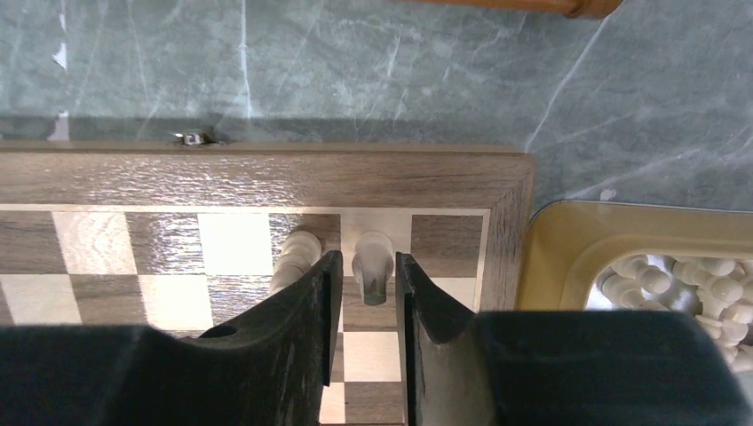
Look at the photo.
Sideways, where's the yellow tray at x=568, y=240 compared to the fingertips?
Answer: Roughly 0.084 meters to the right for the yellow tray at x=568, y=240.
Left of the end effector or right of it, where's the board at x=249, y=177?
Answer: Going by the photo, left.
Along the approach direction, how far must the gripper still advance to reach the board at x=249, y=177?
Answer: 0.031 meters in the pointing direction.
